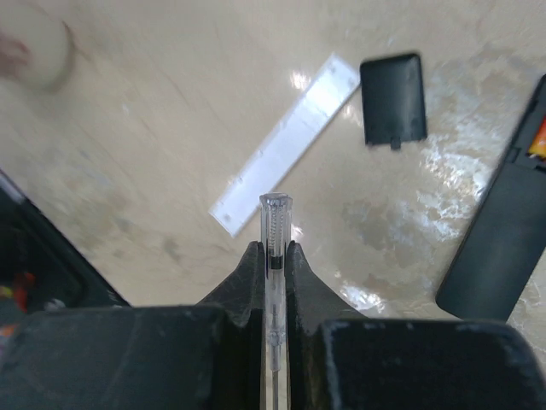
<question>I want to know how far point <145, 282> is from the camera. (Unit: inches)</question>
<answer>11.7 in</answer>
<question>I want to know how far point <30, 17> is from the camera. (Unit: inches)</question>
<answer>11.4 in</answer>
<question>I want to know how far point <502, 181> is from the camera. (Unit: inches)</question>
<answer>7.5 in</answer>
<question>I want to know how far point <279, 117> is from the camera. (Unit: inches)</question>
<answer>9.8 in</answer>
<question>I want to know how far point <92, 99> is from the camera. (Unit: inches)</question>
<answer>12.5 in</answer>
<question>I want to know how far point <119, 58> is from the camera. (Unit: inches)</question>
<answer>12.1 in</answer>
